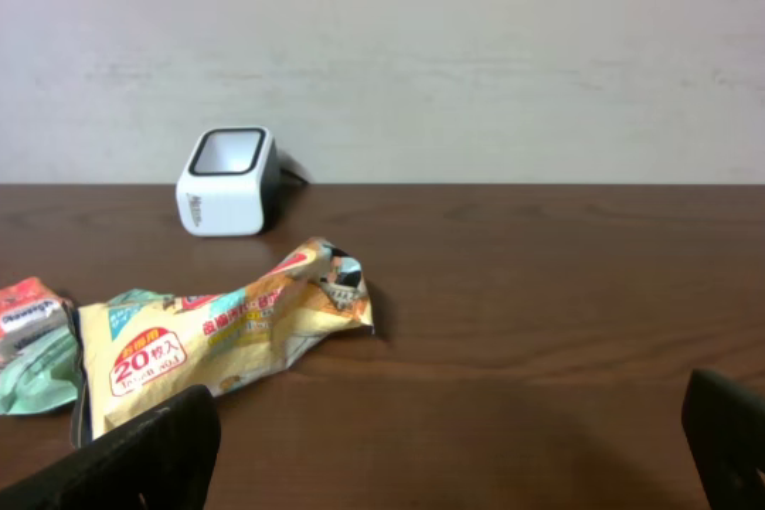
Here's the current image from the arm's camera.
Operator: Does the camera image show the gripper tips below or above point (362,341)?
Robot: In the camera image, the gripper tips are below point (362,341).
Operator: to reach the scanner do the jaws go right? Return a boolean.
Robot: false
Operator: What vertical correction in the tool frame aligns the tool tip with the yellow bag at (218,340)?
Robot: Move the gripper 3.6 in down.
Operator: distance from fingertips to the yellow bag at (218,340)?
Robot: 8.9 in away.
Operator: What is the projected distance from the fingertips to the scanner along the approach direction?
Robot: About 14.9 in, forward only.
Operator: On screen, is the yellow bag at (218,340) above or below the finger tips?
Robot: The yellow bag at (218,340) appears above the finger tips in the picture.
